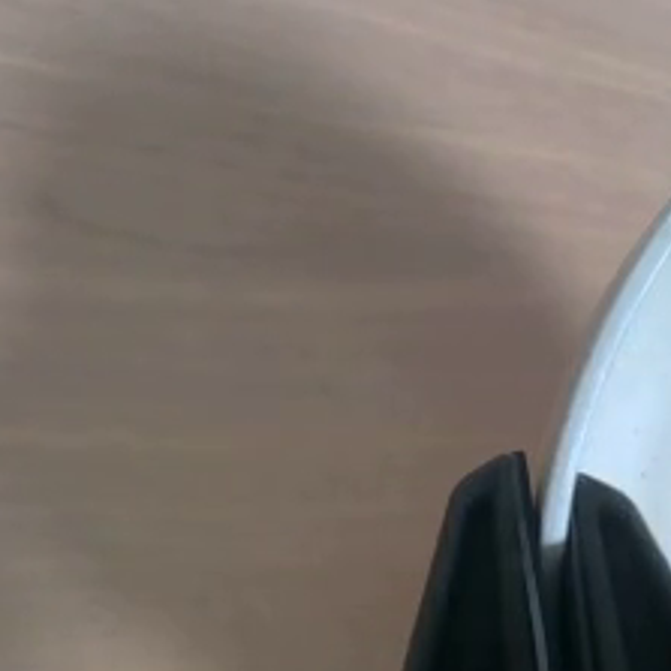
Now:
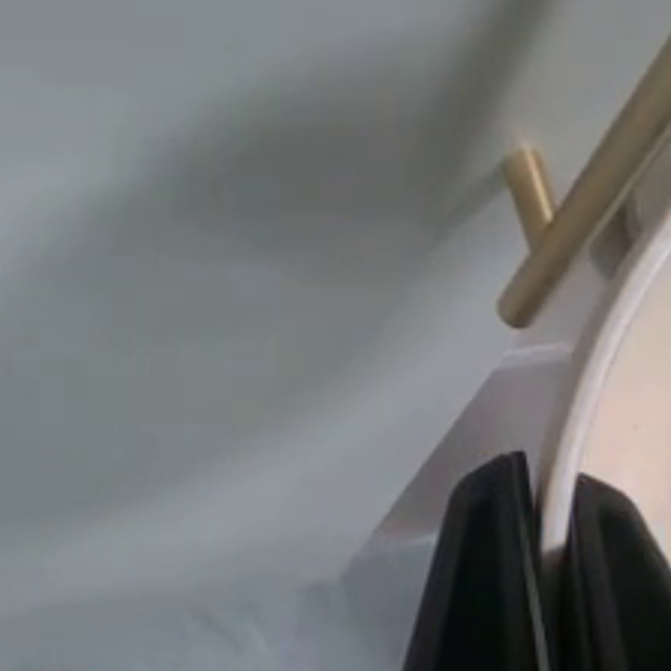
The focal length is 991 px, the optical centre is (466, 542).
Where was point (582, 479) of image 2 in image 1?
on the gripper
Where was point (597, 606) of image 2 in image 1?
on the gripper
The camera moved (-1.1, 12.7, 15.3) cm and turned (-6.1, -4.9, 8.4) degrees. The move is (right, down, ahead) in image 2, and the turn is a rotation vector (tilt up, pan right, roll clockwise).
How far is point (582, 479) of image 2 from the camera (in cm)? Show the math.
Match in image 1: it moves with the camera, so can't triangulate
Estimated depth ≈ 11.1 cm
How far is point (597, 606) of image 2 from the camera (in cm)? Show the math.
Match in image 1: it moves with the camera, so can't triangulate
Estimated depth ≈ 9.7 cm
